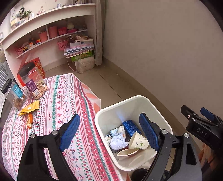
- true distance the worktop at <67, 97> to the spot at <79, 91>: 7.5 cm
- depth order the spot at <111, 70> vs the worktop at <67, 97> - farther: The spot at <111, 70>
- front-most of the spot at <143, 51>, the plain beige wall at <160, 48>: The plain beige wall at <160, 48>
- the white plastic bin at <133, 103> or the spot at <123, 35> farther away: The spot at <123, 35>
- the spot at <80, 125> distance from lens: 24.9 cm
